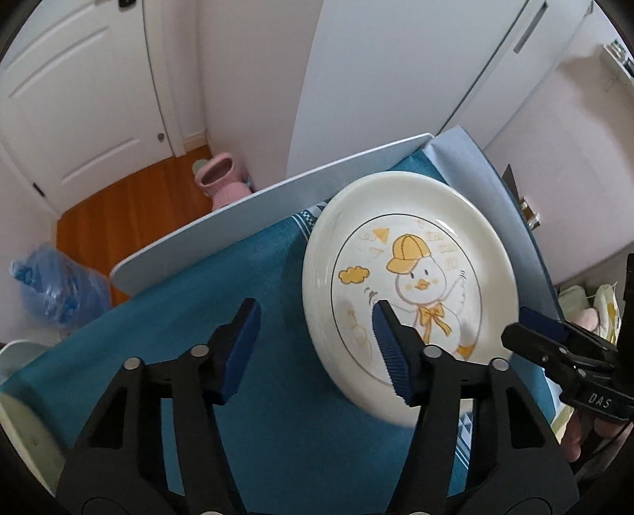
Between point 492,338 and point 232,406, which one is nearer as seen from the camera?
point 232,406

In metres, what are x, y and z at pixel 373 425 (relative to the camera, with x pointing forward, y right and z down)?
(0.115, 0.035, 0.101)

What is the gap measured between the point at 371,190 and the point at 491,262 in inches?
4.51

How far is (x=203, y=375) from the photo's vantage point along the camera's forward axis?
0.065m

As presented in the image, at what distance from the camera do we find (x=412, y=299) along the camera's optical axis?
14.5 cm

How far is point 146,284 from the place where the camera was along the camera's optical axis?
116 mm

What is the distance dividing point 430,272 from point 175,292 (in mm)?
162

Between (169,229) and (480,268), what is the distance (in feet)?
3.496

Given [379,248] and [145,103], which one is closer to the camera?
[379,248]

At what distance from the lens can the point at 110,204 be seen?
0.829 metres

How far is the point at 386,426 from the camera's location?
11.7 cm

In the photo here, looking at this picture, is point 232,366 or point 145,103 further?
point 145,103

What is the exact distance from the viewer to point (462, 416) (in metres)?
0.122

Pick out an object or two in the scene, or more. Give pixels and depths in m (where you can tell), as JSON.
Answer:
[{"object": "water jug", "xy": [55, 289]}, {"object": "yellow duck drawing", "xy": [412, 285], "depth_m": 0.148}, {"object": "blue tablecloth", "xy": [222, 301], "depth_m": 0.128}]

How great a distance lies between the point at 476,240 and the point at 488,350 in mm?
86

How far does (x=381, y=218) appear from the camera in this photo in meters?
0.152

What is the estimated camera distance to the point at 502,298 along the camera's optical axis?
150 millimetres

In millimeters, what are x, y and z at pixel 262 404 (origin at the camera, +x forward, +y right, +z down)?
(110, -27, 79)
